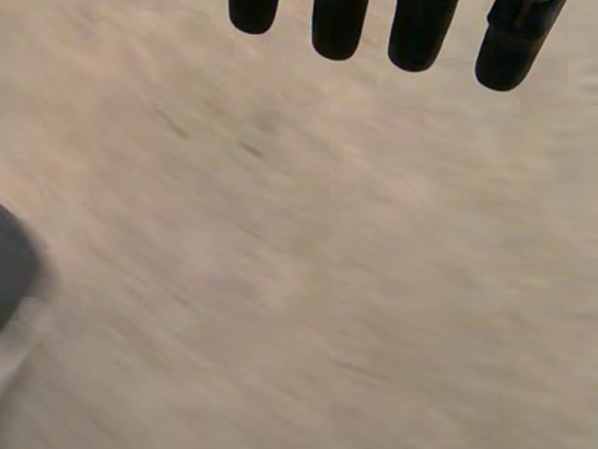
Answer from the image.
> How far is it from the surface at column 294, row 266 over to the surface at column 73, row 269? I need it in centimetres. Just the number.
22.5
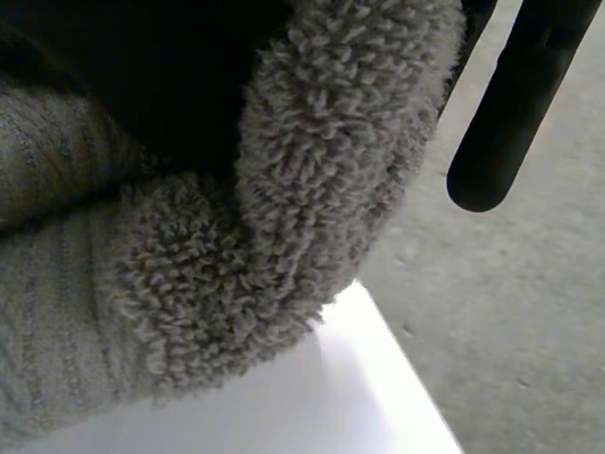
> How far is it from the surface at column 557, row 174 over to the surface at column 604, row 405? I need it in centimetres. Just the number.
31.3
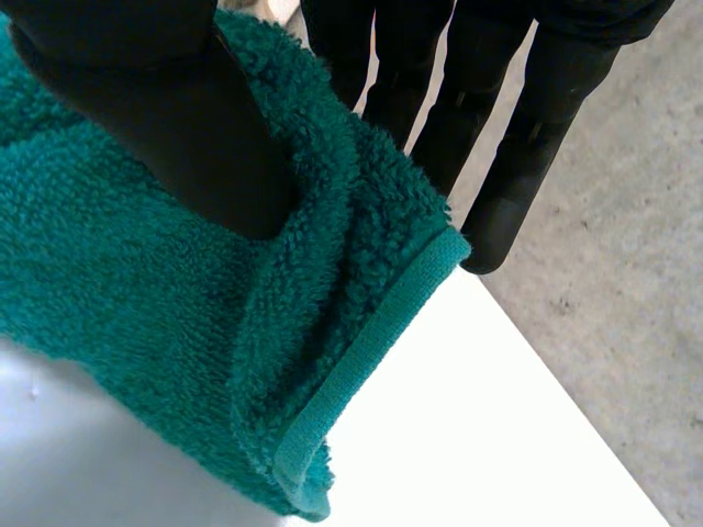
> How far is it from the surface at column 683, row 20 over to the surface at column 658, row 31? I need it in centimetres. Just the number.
2.6
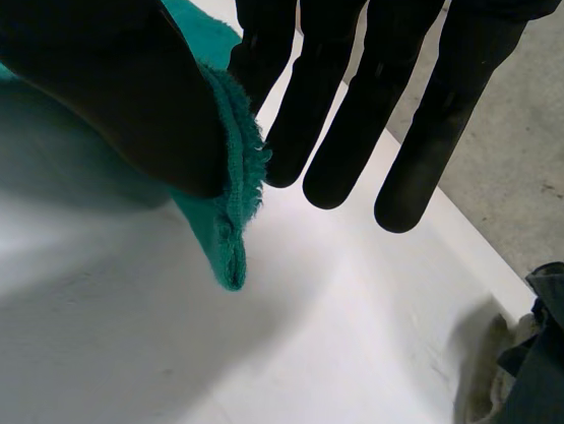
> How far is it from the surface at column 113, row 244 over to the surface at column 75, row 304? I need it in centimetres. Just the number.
3.3
